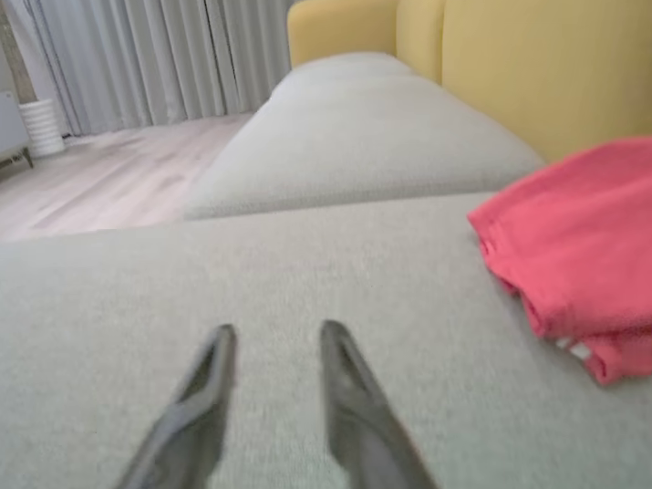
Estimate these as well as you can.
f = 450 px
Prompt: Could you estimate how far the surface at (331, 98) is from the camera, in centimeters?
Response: The depth of the surface at (331, 98) is 118.0 cm.

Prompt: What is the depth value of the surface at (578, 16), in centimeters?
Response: The surface at (578, 16) lies at roughly 65.7 cm from the camera.

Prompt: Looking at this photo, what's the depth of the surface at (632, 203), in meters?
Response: Looking through the camera, the surface at (632, 203) is about 0.269 m away.

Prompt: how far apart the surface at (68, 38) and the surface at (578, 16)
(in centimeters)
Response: The Euclidean distance from the surface at (68, 38) to the surface at (578, 16) measures 392.3 cm.

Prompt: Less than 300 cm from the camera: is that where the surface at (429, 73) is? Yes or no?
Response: yes

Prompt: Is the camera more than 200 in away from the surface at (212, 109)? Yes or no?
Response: no

